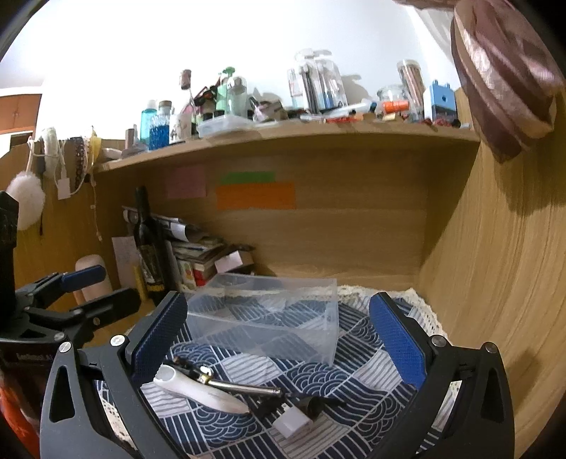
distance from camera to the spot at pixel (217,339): 32.6 centimetres
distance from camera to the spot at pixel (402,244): 45.6 centimetres
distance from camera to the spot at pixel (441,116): 23.4 centimetres
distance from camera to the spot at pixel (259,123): 28.3 centimetres
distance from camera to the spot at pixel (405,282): 47.1 centimetres
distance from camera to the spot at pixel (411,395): 19.5 centimetres
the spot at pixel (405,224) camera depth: 44.2 centimetres
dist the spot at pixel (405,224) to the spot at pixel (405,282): 15.0 centimetres
